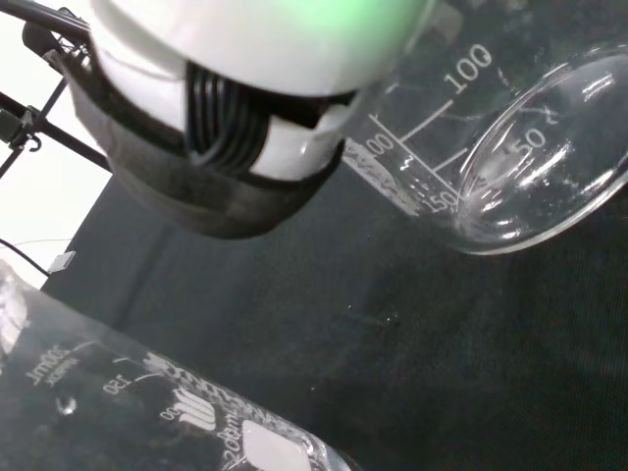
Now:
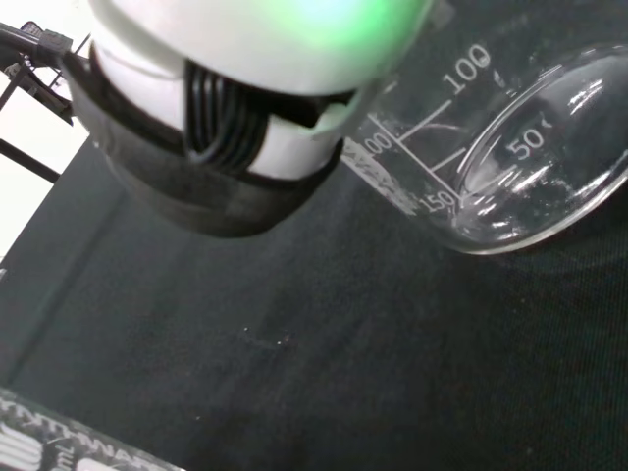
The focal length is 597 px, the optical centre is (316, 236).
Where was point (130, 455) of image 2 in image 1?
[275, 419]
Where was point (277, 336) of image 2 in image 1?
[385, 312]
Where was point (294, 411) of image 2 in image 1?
[416, 382]
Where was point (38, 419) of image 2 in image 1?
[203, 384]
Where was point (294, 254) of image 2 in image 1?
[394, 234]
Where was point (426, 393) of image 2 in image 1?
[560, 365]
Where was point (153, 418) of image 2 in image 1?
[262, 389]
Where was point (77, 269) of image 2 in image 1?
[154, 250]
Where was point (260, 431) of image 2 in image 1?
[381, 400]
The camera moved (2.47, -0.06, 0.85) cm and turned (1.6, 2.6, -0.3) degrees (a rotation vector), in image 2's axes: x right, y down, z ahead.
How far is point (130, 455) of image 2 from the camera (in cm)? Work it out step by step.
Same point in image 1: (275, 419)
Lens distortion: small
Corrected for the turn = (275, 419) rotated by (-1.6, -2.6, 0.3) degrees = (246, 438)
Shift in x = 246 - 130 = 116 px
Pixels from centre = 246 - 316 = -70 px
Depth = (focal length × move right - pixels from centre × move ahead) / shift = (597 × 2.47 - (-70) × 0.85) / 116 = (1474.59 - (-59.5)) / 116 = 1534.09 / 116 = 13.2 cm
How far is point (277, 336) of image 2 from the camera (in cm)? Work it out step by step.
Same point in image 1: (385, 312)
Lens distortion: small
Corrected for the turn = (385, 312) rotated by (-1.6, -2.6, 0.3) degrees = (357, 329)
Shift in x = 357 - 277 = 80 px
Pixels from centre = 357 - 316 = 41 px
Depth = (focal length × move right - pixels from centre × move ahead) / shift = (597 × 2.47 - 41 × 0.85) / 80 = (1474.59 - 34.85) / 80 = 1439.74 / 80 = 18.0 cm
